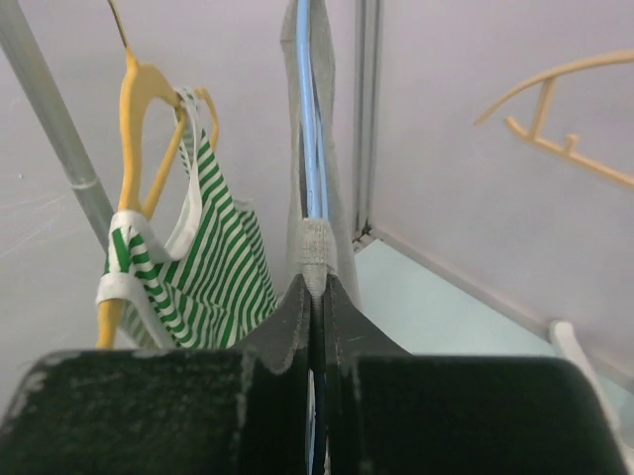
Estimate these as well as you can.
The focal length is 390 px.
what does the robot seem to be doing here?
it seems to be handling clothes and hangers at a clothes rack.
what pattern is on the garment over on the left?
green and white stripes
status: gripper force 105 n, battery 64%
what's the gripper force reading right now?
105 n
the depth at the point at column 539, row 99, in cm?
47.7 centimetres
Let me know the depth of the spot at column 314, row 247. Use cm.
12.6 centimetres
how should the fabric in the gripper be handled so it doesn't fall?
keep a firm grip and move slowly
